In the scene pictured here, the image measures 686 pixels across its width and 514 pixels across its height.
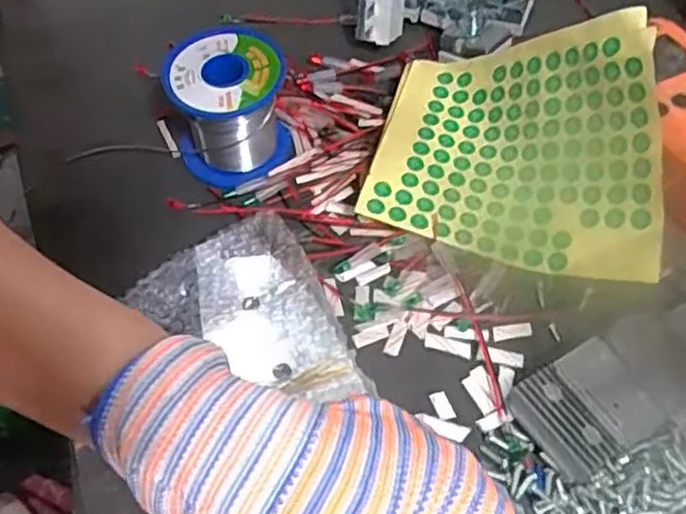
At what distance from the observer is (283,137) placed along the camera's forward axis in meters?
0.41

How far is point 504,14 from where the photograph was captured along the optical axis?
1.472 feet

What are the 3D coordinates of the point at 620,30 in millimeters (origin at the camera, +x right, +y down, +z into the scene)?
(133, -109, 331)

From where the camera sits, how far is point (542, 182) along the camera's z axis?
370 millimetres

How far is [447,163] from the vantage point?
0.38 m

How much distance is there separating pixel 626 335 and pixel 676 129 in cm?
9.9

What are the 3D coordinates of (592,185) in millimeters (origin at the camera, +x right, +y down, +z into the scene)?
(125, -36, 350)

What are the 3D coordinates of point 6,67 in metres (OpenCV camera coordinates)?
(-0.252, -0.142, 0.486)

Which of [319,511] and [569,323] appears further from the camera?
[569,323]

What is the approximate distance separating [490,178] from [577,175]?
0.05 meters

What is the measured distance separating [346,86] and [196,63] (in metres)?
0.11

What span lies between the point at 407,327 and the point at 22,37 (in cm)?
37.2

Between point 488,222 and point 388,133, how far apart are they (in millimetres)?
76

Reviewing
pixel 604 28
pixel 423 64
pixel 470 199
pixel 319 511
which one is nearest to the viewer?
pixel 319 511

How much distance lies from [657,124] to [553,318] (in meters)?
0.10

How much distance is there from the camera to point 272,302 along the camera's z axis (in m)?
0.33

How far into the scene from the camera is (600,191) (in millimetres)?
347

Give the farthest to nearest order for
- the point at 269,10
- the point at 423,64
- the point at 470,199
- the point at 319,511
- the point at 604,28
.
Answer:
the point at 269,10 > the point at 423,64 > the point at 470,199 > the point at 604,28 > the point at 319,511

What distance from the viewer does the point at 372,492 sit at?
17.9 centimetres

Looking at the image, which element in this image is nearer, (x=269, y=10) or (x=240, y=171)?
(x=240, y=171)

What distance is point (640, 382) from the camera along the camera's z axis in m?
0.32

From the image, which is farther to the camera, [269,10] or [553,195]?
[269,10]

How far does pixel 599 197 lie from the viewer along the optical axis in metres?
0.35
